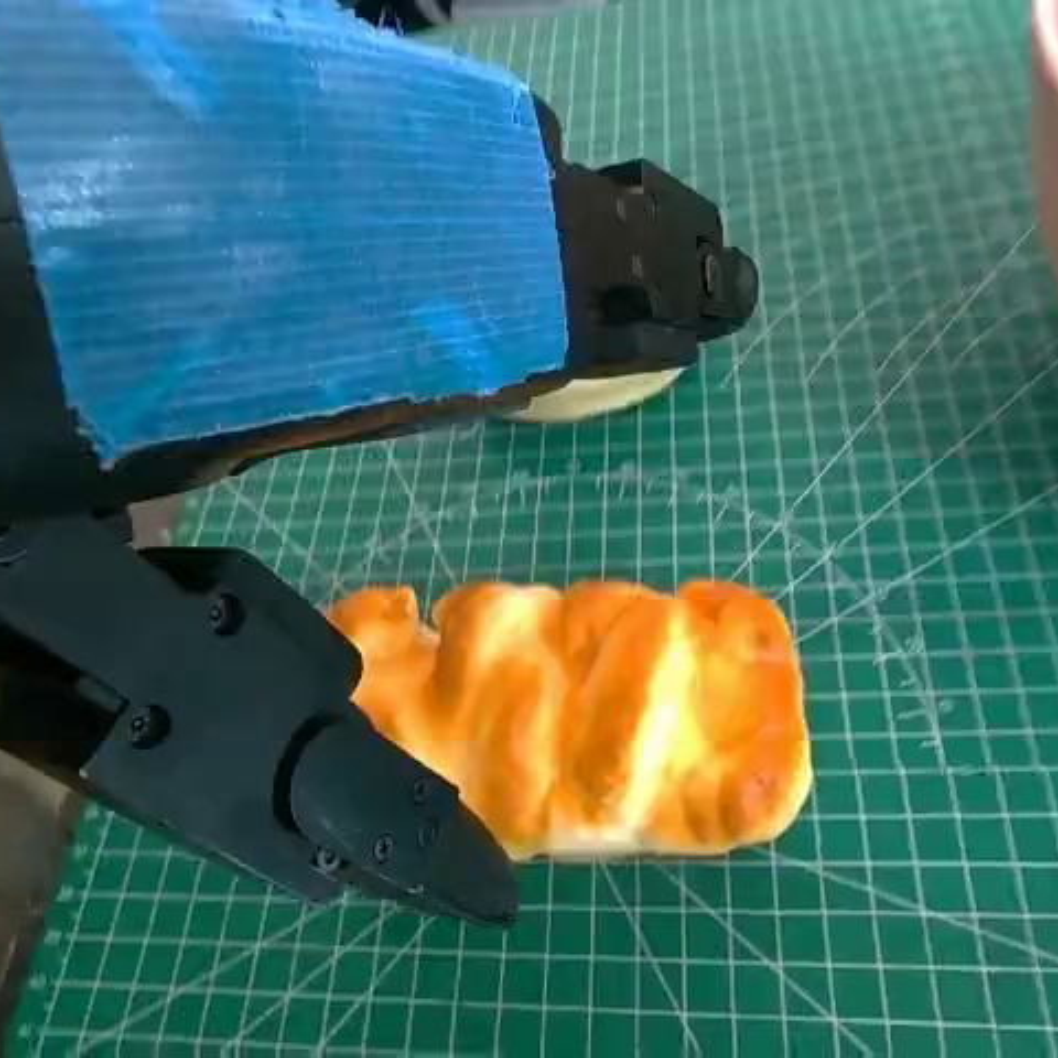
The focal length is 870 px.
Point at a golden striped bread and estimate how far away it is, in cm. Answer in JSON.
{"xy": [596, 715], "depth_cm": 16.6}
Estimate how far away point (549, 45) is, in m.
0.37
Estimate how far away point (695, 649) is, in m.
0.17
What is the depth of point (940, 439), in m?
0.23
